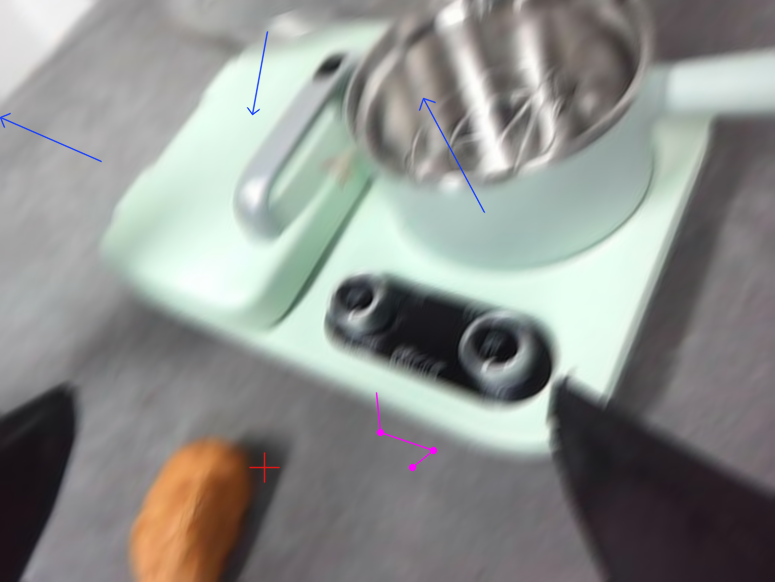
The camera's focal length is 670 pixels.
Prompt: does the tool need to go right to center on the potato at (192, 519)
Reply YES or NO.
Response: NO

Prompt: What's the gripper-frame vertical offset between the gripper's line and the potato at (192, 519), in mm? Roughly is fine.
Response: 212 down

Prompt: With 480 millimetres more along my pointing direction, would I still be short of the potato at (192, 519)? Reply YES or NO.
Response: NO

